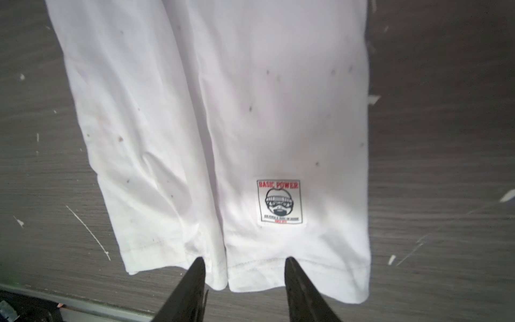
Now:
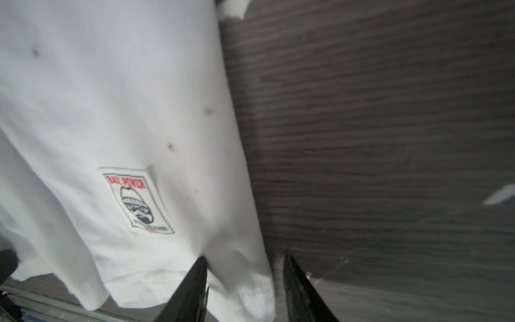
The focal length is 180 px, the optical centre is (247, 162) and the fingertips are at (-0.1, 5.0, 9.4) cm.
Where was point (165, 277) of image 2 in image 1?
[278, 264]
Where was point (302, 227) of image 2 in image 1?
[392, 218]
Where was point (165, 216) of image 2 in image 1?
[302, 208]
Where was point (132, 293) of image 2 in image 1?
[247, 278]
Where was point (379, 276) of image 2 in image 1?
[444, 254]
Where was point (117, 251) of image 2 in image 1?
[245, 240]
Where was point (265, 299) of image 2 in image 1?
[366, 273]
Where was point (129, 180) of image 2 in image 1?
[284, 183]
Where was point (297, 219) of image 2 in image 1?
[389, 213]
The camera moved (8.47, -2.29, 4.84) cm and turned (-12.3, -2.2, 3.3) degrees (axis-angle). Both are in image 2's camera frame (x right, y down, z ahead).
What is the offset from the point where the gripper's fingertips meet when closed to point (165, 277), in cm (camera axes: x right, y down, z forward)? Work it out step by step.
In image 1: (278, 264)
Lens distortion: small
With the camera's turn undone = (278, 264) rotated by (12.3, 2.2, -3.3) degrees = (286, 217)
Parallax in x = 286 - 165 = 121 px
Pixels from centre = 286 - 247 = 39 px
Depth = (focal length * move right - pixels from centre * move ahead) / parallax = (180 * 8.47 - 39 * 4.84) / 121 = (1524.6 - 188.76) / 121 = 1335.84 / 121 = 11.0 cm
Right of the camera: about -5.0 cm
Down from the camera: about 6.6 cm
From the fingertips = (right, down, depth) - fingertips = (-5.0, 6.6, 11.0) - (-0.1, 5.0, 9.4) = (-4.9, 1.6, 1.6) cm
Would the fingertips close on that exact spot? no
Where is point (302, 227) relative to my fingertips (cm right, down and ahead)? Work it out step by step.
In image 1: (392, 218)
Lens distortion: small
With the camera's turn undone = (392, 218) rotated by (12.3, 2.2, -3.3) degrees = (400, 170)
Parallax in x = 400 - 302 = 98 px
Pixels from centre = 400 - 247 = 153 px
Depth = (focal length * move right - pixels from centre * move ahead) / parallax = (180 * 8.47 - 153 * 4.84) / 98 = (1524.6 - 740.52) / 98 = 784.08 / 98 = 8.0 cm
Right of the camera: about 2.4 cm
Down from the camera: about 2.7 cm
From the fingertips = (right, down, depth) - fingertips = (2.4, 2.7, 8.0) - (-0.1, 5.0, 9.4) = (2.5, -2.3, -1.4) cm
Would the fingertips close on that exact spot? no
